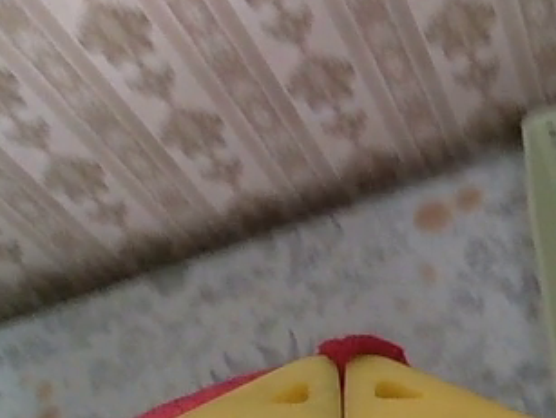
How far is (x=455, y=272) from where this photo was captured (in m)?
0.671

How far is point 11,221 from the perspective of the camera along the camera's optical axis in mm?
805

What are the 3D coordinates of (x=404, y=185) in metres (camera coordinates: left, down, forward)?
(-0.140, -0.027, 0.775)

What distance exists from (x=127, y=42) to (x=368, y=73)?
0.225 metres

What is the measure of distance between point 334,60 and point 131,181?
0.259m

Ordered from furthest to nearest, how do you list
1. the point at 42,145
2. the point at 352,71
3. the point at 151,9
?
the point at 42,145 → the point at 352,71 → the point at 151,9

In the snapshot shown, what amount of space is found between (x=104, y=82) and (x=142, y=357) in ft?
0.986

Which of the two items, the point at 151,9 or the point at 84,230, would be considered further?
the point at 84,230

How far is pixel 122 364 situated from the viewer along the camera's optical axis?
79.2cm

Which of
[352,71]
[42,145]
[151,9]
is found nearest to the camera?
[151,9]

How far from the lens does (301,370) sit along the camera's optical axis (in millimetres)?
88

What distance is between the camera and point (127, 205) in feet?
2.602

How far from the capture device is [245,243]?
2.674ft

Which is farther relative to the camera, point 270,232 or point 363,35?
point 270,232

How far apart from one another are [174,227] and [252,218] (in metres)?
0.089

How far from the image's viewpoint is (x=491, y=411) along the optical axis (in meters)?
0.076

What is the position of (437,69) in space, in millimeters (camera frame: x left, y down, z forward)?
(-154, -134, 665)

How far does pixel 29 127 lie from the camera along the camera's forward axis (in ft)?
2.305

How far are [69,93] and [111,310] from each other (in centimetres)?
28.6

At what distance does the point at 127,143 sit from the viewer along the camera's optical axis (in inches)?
28.44

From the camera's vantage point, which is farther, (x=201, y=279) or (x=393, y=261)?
(x=201, y=279)

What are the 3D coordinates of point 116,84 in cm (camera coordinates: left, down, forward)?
(15.0, -11.8, 66.5)
